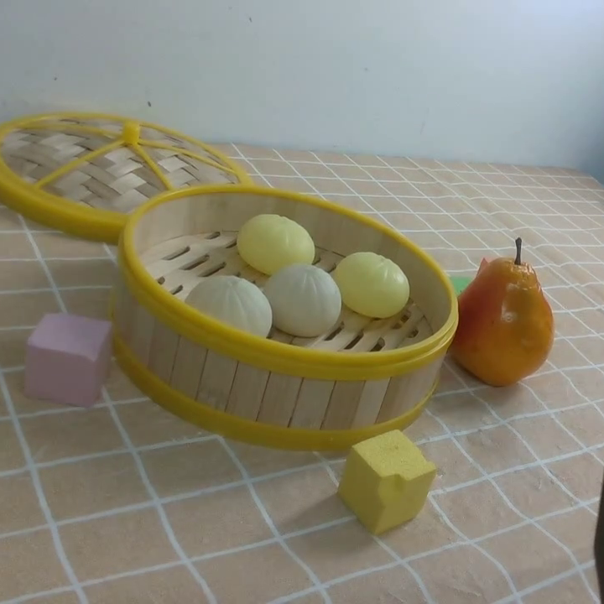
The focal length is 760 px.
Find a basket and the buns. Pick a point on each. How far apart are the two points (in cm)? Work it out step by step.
Basket: at (287, 361), depth: about 40.7 cm
Buns: at (302, 300), depth: about 47.2 cm
Gap across the image: about 3.3 cm
Depth gap = 47.2 - 40.7 = 6.5 cm
Total distance = sqrt(gap across the image^2 + depth gap^2) = sqrt(3.3^2 + 6.5^2) = 7.3 cm
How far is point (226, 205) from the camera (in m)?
0.565
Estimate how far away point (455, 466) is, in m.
0.463
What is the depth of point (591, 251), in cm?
85.9
